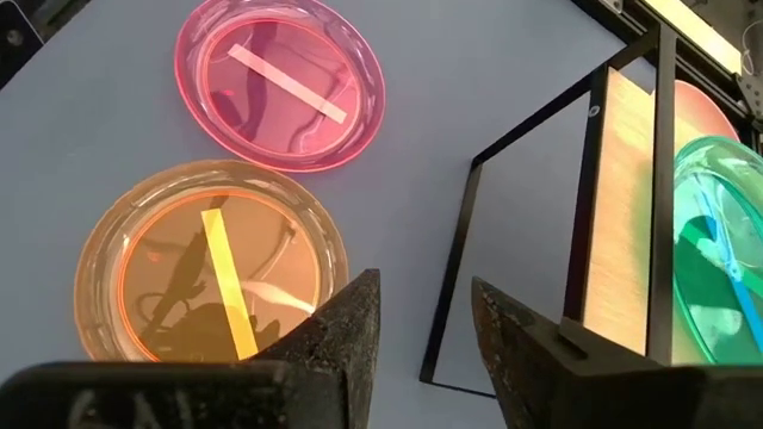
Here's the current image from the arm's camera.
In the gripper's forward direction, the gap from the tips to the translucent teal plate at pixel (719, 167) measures 13.0 cm.
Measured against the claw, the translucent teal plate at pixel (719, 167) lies right.
